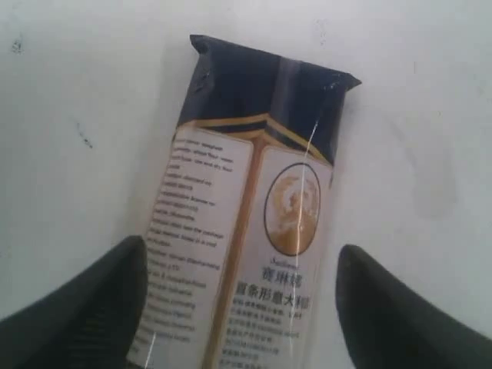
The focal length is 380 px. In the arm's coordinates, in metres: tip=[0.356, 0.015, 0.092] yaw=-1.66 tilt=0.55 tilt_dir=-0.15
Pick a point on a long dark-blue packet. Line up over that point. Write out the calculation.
Long dark-blue packet: pixel (246, 208)
Where the gripper would land: (236, 259)
Gap right in the picture ≈ 0.005 m
Gap up in the picture ≈ 0.025 m
Picture right, in the arm's axes = (cos(yaw), sin(yaw)) = (cos(-1.66), sin(-1.66)) = (-0.089, -0.996)
Picture up, in the arm's axes = (-sin(yaw), cos(yaw)) = (0.996, -0.089)
Move = gap right × picture right + gap up × picture up = 0.005 × (-0.089, -0.996) + 0.025 × (0.996, -0.089) = (0.024, -0.007) m
Target = tip + move = (0.356, 0.015) + (0.024, -0.007) = (0.380, 0.008) m
Length of the move = √(0.024² + (-0.007)²) = 0.025 m
Lined up before the move (within 0.02 m)? 0.025 ≥ 0.02, so no
